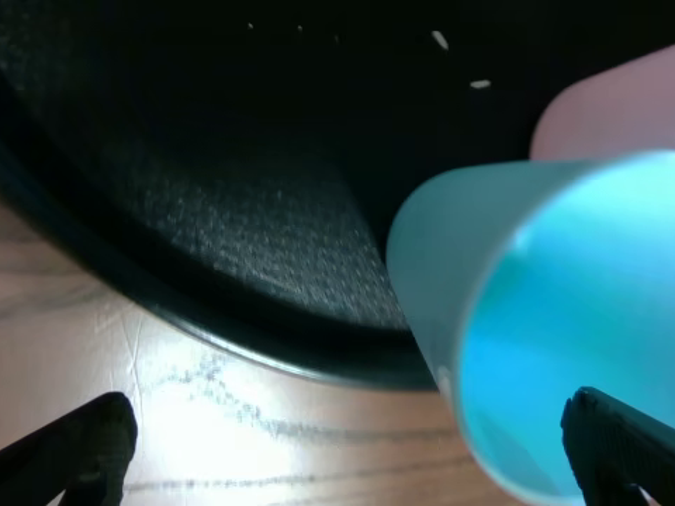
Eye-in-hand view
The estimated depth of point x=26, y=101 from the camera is 12 centimeters.
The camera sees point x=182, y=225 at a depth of 14 centimeters.
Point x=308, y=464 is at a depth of 17 centimeters.
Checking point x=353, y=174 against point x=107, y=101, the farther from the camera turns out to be point x=353, y=174.
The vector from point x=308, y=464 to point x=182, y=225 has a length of 10 centimeters.
